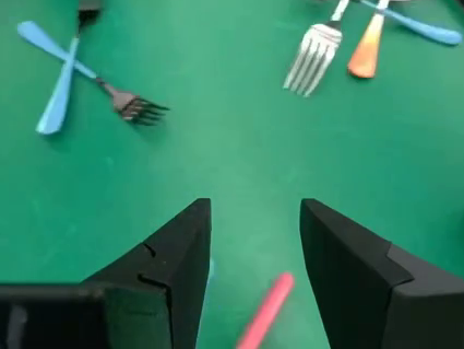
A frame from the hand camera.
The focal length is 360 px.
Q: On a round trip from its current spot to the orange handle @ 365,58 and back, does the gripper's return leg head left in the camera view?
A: Yes.
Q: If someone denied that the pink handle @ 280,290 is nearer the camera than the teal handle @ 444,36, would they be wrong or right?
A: Wrong.
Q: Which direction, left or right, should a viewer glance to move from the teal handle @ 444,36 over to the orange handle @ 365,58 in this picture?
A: Left.
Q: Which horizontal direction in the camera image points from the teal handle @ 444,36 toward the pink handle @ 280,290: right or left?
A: Left.
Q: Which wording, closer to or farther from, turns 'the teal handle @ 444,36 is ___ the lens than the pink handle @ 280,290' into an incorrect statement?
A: Closer to.
